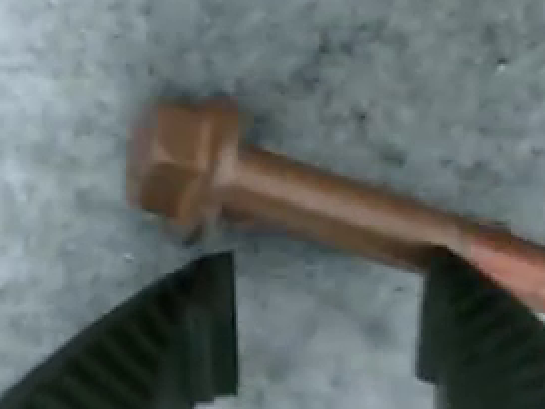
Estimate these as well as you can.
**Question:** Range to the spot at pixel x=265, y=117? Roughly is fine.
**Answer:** about 5 in

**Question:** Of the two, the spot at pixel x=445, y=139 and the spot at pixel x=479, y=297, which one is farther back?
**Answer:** the spot at pixel x=445, y=139

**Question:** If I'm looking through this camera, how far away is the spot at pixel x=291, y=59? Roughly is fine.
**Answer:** about 5 in

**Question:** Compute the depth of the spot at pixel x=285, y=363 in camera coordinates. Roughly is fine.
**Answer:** about 6 in

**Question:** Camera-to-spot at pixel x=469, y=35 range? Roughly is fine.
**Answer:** about 5 in

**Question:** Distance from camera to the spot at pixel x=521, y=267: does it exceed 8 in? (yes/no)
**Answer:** no

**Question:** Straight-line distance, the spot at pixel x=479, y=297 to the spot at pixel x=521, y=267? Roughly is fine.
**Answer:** about 1 in

